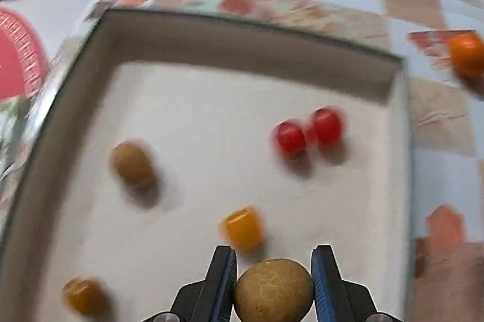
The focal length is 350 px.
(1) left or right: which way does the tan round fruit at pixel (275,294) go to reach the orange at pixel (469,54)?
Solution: Right.
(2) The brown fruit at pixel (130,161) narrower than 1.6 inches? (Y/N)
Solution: Y.
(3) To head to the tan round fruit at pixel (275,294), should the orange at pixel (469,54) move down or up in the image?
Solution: Down.
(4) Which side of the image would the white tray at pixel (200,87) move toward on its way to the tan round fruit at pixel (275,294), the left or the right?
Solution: Right.
